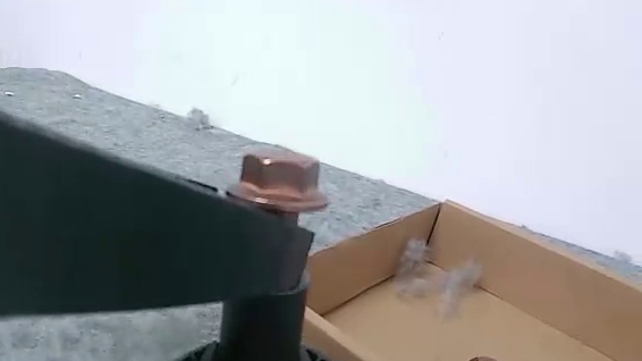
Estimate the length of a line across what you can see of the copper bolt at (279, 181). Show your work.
True size ~ 1.8 cm
Edge pixels: (240, 171), (321, 192)
Apparent size = sqrt((321 - 240)**2 + (192 - 171)**2) = 84 px
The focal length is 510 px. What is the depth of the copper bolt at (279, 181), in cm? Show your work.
Distance = focal length * true size / apparent size = 510 * 1.8 / 84 = 10.9 cm
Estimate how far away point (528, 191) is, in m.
0.398
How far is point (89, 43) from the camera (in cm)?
57.4
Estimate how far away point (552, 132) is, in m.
0.374
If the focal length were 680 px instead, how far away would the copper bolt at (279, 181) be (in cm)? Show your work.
Distance = focal length * true size / apparent size = 680 * 1.8 / 84 = 14.6 cm
